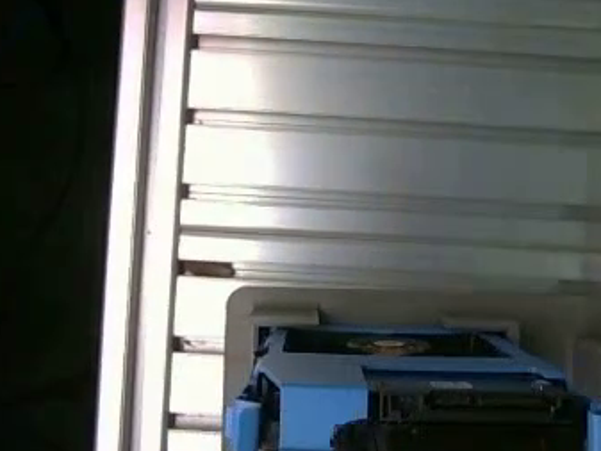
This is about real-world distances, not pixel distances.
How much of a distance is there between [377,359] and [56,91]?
42.07 inches

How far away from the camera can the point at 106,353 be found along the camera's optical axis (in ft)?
1.228

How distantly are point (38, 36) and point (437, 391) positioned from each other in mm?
1149

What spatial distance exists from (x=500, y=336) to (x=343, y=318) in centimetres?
8.1

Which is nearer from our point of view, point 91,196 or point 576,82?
point 576,82

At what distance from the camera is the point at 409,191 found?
0.370 meters

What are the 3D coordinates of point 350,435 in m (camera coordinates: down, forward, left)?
(0.048, 0.163, -0.011)

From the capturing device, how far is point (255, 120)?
1.226ft

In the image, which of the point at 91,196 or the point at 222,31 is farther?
the point at 91,196

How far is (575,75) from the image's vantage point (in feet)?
1.208

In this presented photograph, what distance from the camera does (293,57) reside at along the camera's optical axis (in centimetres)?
37.1

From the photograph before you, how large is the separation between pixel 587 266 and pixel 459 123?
0.334ft

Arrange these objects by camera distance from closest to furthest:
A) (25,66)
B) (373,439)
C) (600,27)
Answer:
(373,439), (600,27), (25,66)

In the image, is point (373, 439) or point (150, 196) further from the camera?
point (150, 196)

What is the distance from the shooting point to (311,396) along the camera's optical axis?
21.3cm

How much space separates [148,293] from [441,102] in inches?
7.24

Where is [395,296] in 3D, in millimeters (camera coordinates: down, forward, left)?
(37, 366, -49)

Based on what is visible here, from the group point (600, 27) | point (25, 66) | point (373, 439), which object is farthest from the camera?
point (25, 66)

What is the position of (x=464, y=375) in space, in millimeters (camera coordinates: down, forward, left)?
(51, 242, -56)

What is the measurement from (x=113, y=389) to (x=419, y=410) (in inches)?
8.18

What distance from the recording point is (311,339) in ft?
1.005

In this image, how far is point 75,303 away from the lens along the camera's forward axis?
3.938 ft

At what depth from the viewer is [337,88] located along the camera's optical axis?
14.60 inches
